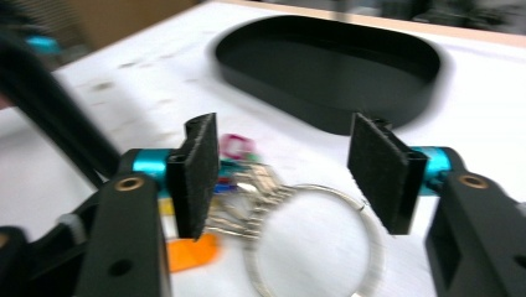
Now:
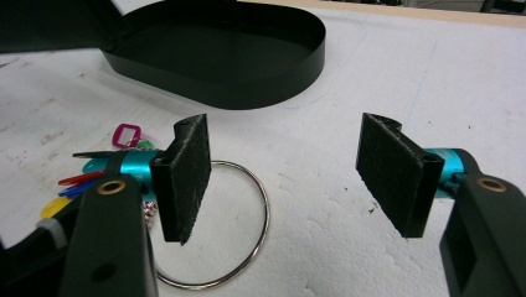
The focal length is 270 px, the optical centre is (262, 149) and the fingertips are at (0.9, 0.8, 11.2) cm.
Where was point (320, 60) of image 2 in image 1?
[432, 90]
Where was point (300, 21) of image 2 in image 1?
[414, 50]
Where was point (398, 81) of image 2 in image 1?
out of view
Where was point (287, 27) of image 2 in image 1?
[395, 54]
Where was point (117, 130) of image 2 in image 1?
[224, 139]
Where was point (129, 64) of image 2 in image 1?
[235, 74]
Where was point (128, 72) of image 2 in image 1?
[234, 81]
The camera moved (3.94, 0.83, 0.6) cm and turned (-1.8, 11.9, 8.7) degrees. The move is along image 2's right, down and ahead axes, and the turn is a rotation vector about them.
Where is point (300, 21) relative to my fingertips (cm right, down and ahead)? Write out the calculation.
Match in image 1: (414, 50)
Lens distortion: small
With the camera's turn undone = (414, 50) rotated by (1.8, -11.9, -8.7) degrees = (333, 32)
Disparity in x = 333 - 300 = 33 px
Pixels from centre = 333 - 262 = 71 px
Depth = (focal length * move right - pixels from centre * move ahead) / disparity = (270 * 3.94 - 71 * 0.6) / 33 = (1063.8 - 42.6) / 33 = 1021.2 / 33 = 30.9 cm
Right of the camera ~ 4.5 cm
Down from the camera ~ -14.7 cm
From the fingertips = (right, down, depth) - fingertips = (4.5, -14.7, 30.9) - (0.9, 0.8, 11.2) = (3.6, -15.5, 19.7) cm
Would the fingertips close on that exact spot? no
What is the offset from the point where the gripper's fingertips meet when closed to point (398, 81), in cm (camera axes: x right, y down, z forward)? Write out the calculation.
Match in image 1: out of view, so can't triangulate
Depth ~ 23.9 cm
Right of the camera ~ 12.2 cm
Down from the camera ~ -6.1 cm
From the fingertips = (right, down, depth) - fingertips = (12.2, -6.1, 23.9) - (0.9, 0.8, 11.2) = (11.3, -6.9, 12.7) cm
Would the fingertips close on that exact spot? no
